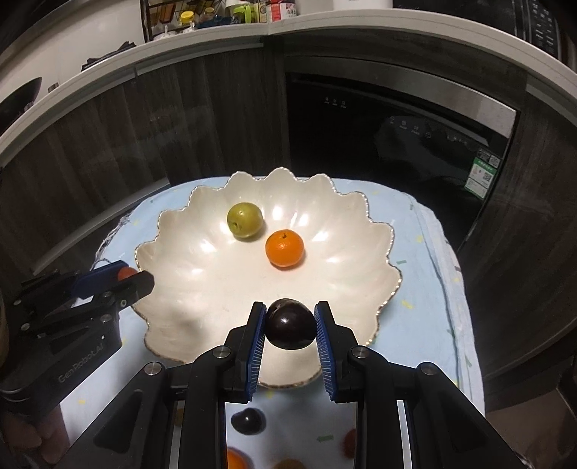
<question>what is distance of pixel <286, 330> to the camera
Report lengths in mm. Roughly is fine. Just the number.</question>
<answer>103</answer>
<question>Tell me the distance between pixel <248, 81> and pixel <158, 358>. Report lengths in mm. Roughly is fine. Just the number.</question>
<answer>677</answer>
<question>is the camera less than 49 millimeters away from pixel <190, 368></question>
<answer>No.</answer>
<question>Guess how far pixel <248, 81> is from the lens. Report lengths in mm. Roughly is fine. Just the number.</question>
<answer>555</answer>
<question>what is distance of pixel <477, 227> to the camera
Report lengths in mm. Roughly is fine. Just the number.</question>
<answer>321</answer>
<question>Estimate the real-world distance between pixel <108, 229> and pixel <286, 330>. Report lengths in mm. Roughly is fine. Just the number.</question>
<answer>688</answer>
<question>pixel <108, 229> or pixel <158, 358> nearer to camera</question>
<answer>pixel <158, 358></answer>
